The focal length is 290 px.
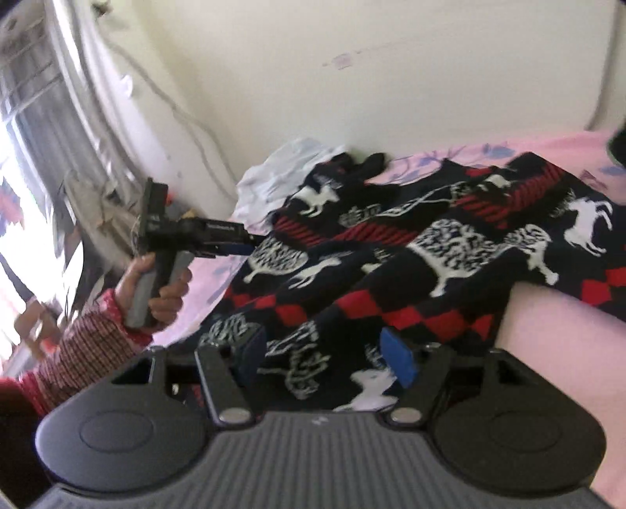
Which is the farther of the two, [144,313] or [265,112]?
[265,112]

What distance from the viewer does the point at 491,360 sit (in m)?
0.08

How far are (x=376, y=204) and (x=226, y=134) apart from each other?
1.944ft

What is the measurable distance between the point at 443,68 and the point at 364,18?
144mm

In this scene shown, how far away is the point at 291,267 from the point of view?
331 mm

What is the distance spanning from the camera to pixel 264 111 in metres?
0.59

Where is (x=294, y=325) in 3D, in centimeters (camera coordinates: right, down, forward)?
(-2.5, 5.2, 24.5)

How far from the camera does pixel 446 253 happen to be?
0.657ft

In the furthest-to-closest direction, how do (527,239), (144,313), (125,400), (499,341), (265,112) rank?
1. (265,112)
2. (144,313)
3. (527,239)
4. (499,341)
5. (125,400)

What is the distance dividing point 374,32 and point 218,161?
0.63 metres

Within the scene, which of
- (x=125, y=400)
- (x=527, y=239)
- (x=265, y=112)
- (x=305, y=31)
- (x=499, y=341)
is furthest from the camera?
(x=265, y=112)

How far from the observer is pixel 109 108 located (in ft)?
2.43

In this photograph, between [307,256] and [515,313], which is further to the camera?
[307,256]

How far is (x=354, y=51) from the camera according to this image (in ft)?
1.24

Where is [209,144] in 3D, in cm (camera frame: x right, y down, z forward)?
(-34.6, -36.6, 78.5)

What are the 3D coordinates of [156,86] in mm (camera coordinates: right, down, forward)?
(-505, -540, 654)

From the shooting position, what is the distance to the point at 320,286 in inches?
10.54

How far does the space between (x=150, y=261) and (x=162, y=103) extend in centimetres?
67.0

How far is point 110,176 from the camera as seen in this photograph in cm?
94.6

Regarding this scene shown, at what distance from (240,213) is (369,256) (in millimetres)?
359

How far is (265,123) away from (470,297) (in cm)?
61.6

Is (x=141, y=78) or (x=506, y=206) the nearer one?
(x=506, y=206)

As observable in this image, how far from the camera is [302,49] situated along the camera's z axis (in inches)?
16.58
